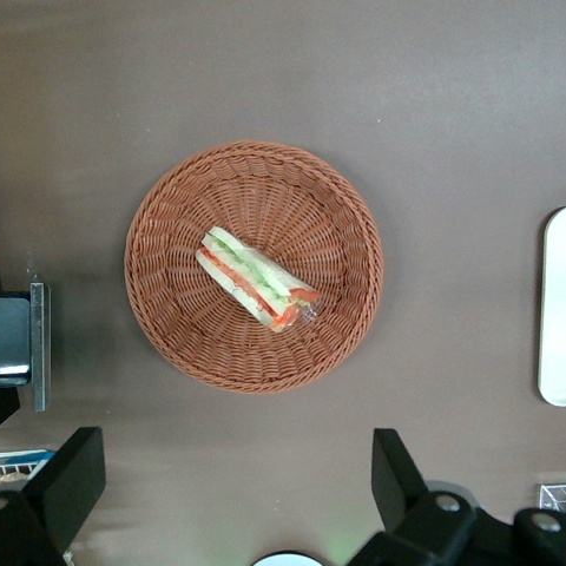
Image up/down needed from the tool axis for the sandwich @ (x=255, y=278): up
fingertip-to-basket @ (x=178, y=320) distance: 0.423 m
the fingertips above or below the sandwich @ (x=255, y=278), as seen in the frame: below
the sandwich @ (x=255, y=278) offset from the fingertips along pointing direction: 0.321 m
